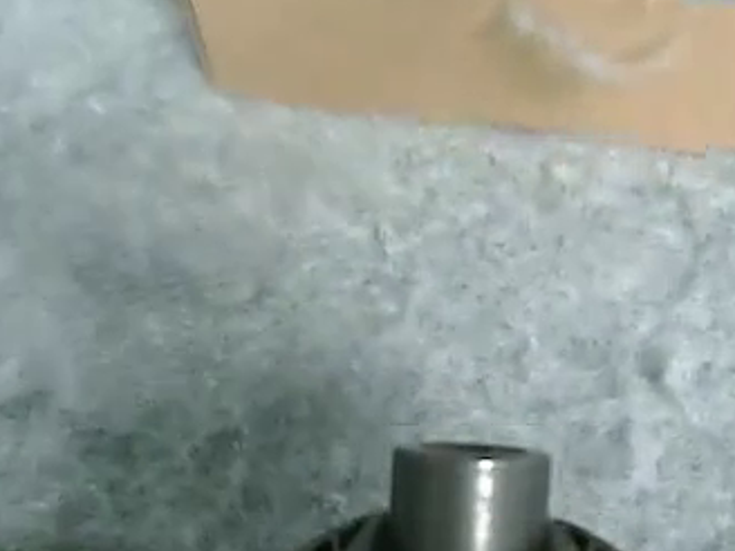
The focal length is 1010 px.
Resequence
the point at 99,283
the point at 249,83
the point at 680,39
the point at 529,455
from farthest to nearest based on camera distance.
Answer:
the point at 249,83 > the point at 99,283 > the point at 680,39 > the point at 529,455

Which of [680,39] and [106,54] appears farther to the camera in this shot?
[106,54]

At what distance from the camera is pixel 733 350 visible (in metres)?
0.211

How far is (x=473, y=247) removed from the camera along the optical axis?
229 millimetres

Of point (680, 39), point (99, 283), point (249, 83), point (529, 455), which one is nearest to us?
point (529, 455)

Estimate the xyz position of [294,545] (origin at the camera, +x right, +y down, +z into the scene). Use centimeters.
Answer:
(-1.4, 5.2, 19.6)

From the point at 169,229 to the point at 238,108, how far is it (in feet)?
0.122

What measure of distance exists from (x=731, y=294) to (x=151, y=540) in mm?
133

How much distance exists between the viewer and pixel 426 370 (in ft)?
0.701

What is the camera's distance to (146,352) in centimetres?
22.0

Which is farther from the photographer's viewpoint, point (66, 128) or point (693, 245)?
point (66, 128)

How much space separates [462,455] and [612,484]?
3.59 inches

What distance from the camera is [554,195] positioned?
0.236 metres

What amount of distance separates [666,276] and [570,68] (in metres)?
0.051

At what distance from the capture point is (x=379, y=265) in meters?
0.228

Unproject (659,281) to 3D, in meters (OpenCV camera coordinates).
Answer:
(0.066, 0.001, 0.222)

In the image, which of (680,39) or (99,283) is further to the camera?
(99,283)

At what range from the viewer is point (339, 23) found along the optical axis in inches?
8.86

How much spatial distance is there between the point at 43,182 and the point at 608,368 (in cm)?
13.4

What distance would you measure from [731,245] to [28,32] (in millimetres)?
179

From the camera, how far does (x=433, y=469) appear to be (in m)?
0.117

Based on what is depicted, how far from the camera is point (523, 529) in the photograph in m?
0.116

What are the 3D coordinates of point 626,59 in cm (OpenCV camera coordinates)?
(5.6, -4.7, 21.7)
